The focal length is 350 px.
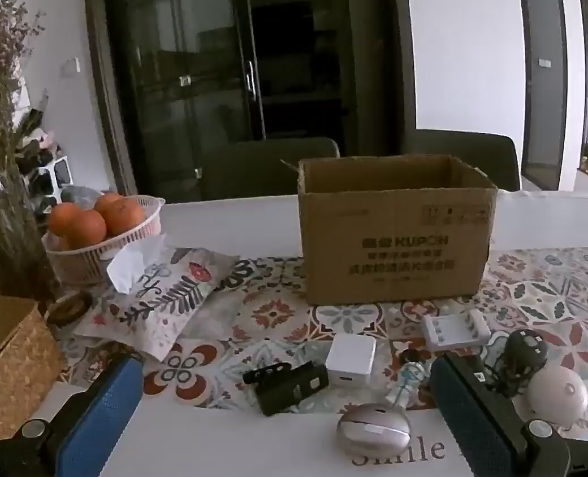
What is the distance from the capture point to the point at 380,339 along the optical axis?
36.6 cm

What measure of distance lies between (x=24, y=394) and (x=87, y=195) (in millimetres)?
1627

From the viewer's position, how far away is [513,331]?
1.130ft

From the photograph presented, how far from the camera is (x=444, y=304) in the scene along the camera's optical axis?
40.5cm

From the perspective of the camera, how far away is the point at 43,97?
1.501 m

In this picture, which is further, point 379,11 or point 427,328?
point 379,11

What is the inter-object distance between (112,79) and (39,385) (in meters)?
1.709

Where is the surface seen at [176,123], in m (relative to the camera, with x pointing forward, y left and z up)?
(1.672, 0.605, 0.607)

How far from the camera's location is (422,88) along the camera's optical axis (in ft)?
4.545

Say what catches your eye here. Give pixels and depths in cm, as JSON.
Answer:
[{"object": "small figurine", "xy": [405, 375], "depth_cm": 28.9}, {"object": "tissue pouch", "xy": [172, 291], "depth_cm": 39.5}, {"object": "open cardboard box", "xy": [395, 244], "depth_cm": 37.4}, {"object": "white cube adapter", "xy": [351, 358], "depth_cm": 31.8}, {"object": "white battery charger", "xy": [453, 329], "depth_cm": 35.1}, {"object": "pinkish oval case", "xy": [374, 429], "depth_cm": 23.7}]

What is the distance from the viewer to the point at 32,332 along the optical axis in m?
0.301

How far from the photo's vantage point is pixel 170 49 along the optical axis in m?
1.492

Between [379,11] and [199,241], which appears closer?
[199,241]

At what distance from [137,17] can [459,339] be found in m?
1.931

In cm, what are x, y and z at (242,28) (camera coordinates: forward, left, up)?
(142.0, 23.5, 99.9)

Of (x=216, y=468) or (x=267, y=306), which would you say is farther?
(x=267, y=306)

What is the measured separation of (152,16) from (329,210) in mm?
1703

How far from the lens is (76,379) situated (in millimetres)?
332
